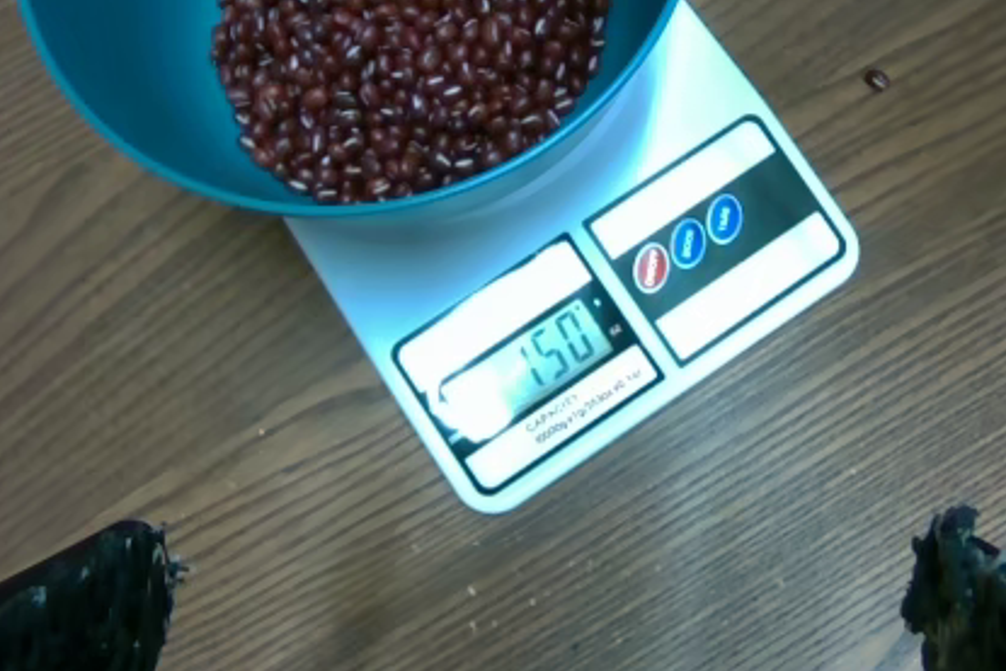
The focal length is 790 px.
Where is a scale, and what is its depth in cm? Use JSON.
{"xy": [546, 311], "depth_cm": 25.0}
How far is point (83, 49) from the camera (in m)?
0.191
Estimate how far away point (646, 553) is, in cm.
25.2
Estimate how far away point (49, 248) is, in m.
0.281
